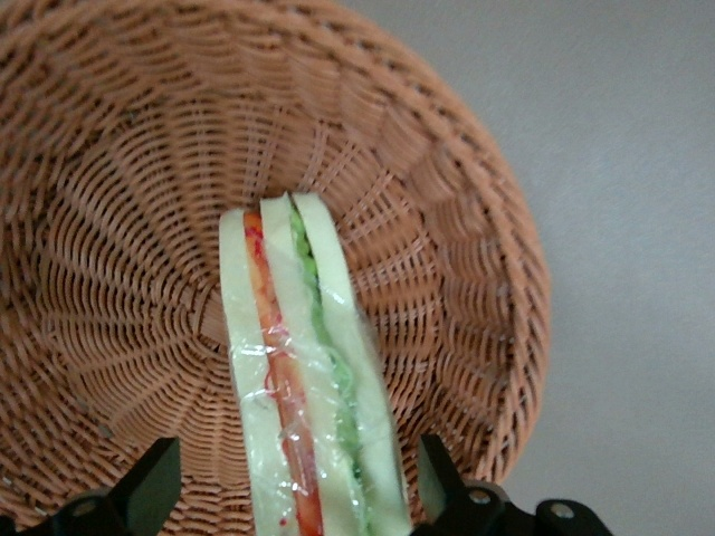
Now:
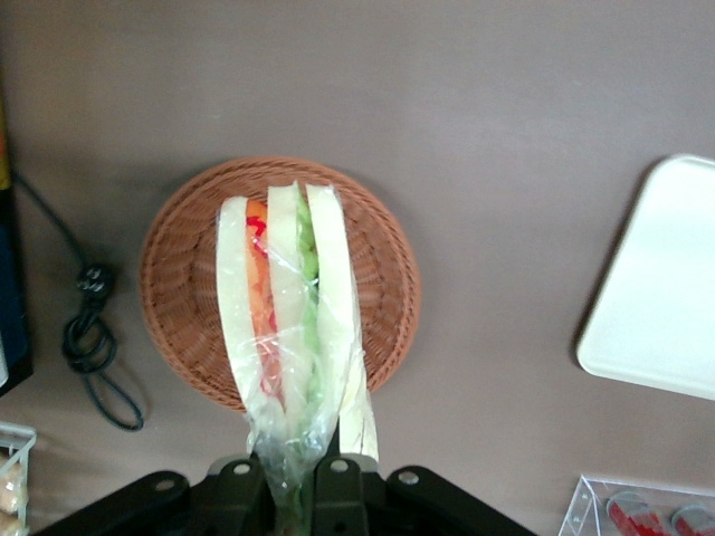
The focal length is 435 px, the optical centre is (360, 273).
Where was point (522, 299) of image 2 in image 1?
[662, 511]
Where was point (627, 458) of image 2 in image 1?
out of view
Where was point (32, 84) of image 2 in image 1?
out of view
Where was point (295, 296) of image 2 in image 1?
moved
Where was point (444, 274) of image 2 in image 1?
[547, 411]
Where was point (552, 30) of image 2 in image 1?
out of view
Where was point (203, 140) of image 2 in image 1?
out of view
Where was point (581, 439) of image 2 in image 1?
out of view
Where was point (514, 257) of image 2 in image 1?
[691, 434]
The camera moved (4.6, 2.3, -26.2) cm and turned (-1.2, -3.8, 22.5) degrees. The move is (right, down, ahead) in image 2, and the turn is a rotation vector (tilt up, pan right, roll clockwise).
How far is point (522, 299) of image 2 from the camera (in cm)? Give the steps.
Match in image 1: (662, 511)
Lens distortion: small
With the camera's turn undone = (662, 511) rotated by (1.2, 3.8, -22.5) degrees = (775, 367)
Disparity in x = 775 - 522 = 253 px
Pixels from centre = 775 - 360 = 415 px
Depth = (focal length * move right - pixels from centre * move ahead) / disparity = (435 * 4.6 - 415 * (-26.2)) / 253 = (2001 - (-10873)) / 253 = 12874 / 253 = 50.9 cm
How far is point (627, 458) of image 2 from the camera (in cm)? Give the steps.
Match in image 1: out of view, so can't triangulate
Estimated depth ~ 57.6 cm
